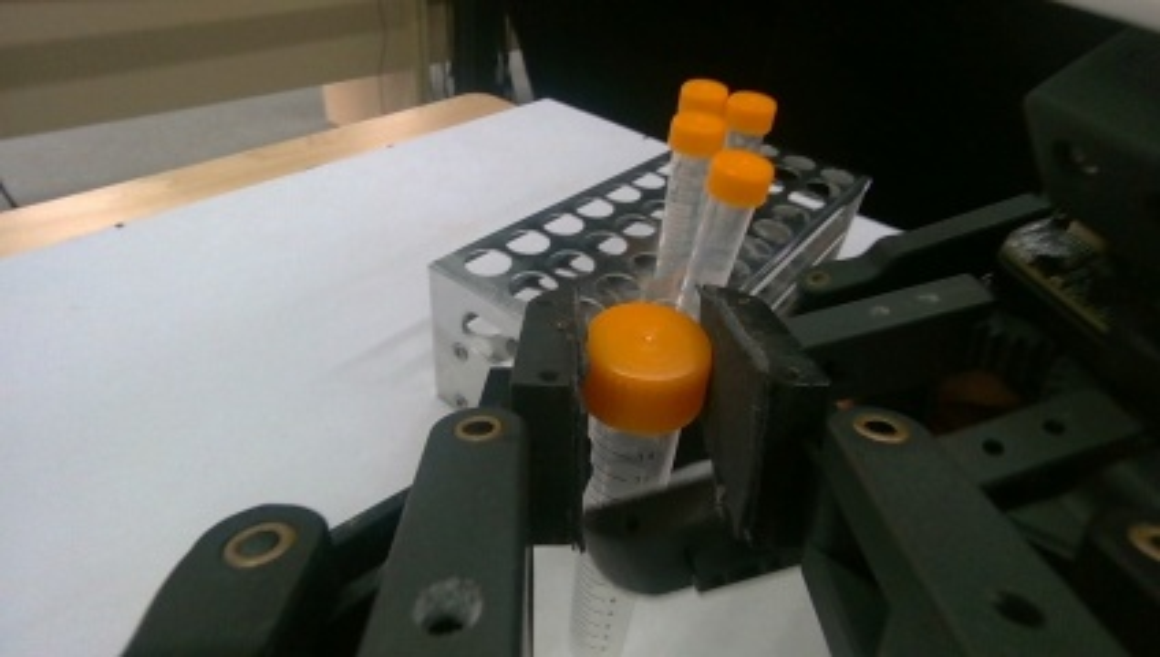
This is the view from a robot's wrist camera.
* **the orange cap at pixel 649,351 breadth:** 0.019 m
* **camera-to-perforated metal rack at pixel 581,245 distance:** 0.252 m
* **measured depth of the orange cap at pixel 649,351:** 0.093 m
